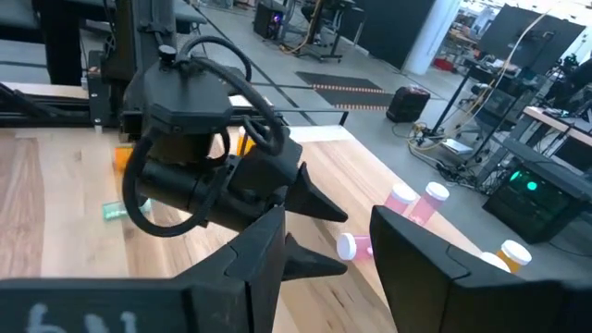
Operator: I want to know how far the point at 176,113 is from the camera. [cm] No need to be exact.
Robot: about 20 cm
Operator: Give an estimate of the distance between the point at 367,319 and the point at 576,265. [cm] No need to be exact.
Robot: about 272 cm
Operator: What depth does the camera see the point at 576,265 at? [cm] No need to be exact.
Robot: about 222 cm
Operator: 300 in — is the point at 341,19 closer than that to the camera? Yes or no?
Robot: yes
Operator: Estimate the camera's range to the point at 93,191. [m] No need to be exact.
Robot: about 0.46 m
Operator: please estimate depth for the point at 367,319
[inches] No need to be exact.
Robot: about 17 in
